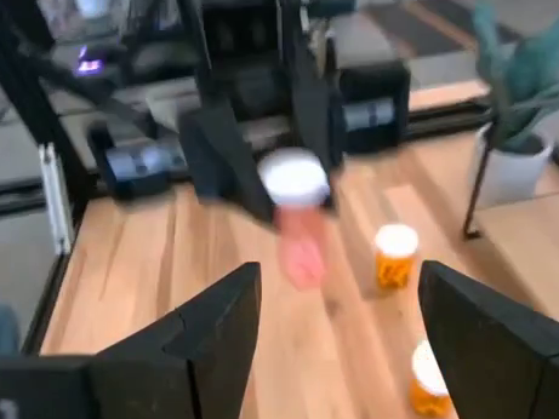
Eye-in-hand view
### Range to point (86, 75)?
About 85.3 centimeters.

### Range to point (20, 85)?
About 50.6 centimeters.

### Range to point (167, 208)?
About 61.2 centimeters.

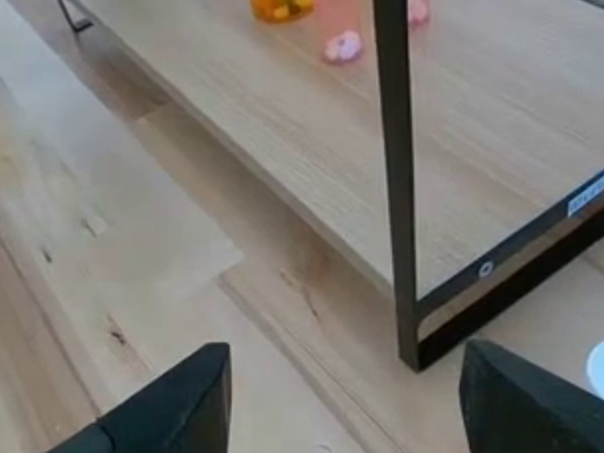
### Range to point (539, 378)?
About 8.8 centimeters.

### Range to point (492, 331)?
About 27.2 centimeters.

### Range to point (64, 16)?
About 53.5 centimeters.

